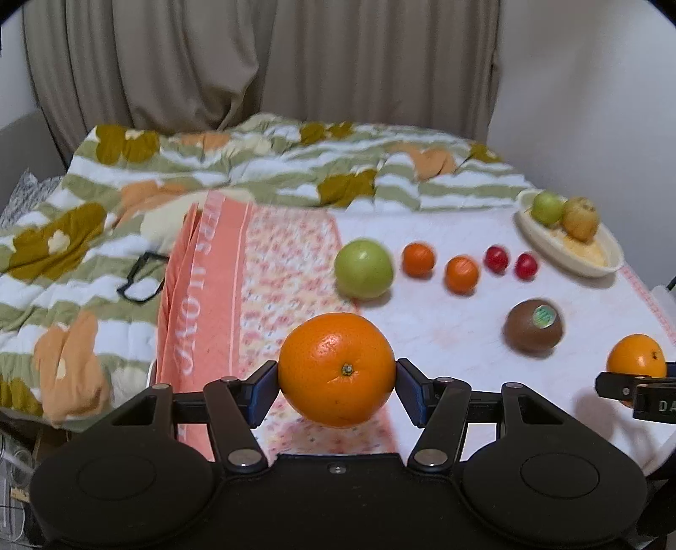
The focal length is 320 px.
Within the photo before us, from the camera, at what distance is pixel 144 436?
2.43 inches

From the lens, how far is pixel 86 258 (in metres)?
0.591

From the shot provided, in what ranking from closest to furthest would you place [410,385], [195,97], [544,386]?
1. [410,385]
2. [544,386]
3. [195,97]

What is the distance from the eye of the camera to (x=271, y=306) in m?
0.286

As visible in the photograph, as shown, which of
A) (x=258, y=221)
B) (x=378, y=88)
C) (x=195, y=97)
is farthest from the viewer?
(x=378, y=88)

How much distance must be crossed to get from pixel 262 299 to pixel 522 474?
26.7cm

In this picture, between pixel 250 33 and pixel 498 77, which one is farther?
pixel 498 77

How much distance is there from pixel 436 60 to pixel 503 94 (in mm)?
355

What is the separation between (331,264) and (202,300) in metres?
0.137

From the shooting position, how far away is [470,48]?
1.049 metres

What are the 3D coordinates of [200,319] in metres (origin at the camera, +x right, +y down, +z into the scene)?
(-0.126, 0.022, 0.270)

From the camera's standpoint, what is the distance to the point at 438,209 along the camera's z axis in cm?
79.1

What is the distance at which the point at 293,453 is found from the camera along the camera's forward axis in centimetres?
19.7

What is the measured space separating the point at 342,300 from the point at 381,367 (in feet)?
0.541

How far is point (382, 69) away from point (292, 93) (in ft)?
1.374

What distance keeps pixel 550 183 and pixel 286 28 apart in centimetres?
122.1

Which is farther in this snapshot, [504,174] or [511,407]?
[504,174]

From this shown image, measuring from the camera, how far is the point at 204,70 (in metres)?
0.915

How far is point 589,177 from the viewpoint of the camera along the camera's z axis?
2.546 feet

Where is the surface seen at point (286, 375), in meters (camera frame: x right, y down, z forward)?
(-0.023, 0.035, 0.135)

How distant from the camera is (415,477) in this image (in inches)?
2.23

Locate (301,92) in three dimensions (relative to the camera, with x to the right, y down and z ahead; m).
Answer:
(-0.163, -0.909, 1.206)

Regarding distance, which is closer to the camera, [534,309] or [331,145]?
[534,309]
